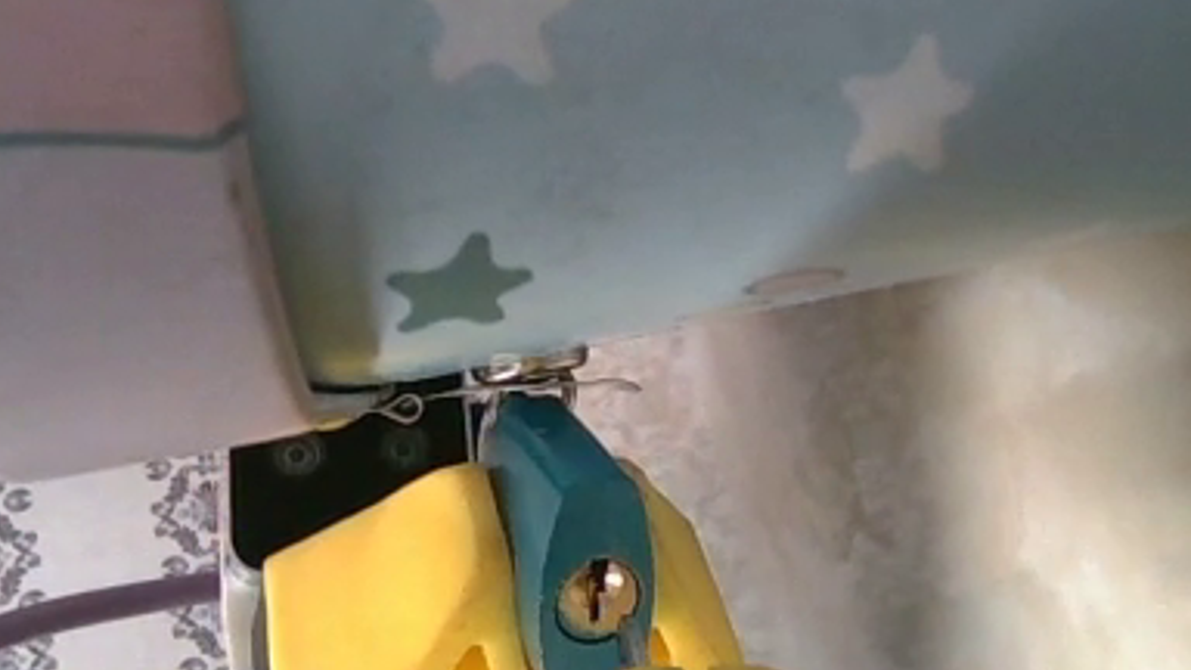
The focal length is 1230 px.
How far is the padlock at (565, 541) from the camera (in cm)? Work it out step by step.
Real span: about 1.4 cm
Edge pixels: (514, 552), (650, 524)
Span in pixels = sqrt((650 - 514)^2 + (552 - 524)^2) = 139 px
Distance = focal length * real span / span in pixels = 1230 * 1.4 / 139 = 12.4 cm
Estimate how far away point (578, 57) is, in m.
0.06
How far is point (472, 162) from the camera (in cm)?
6.1
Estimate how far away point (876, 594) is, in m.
0.19
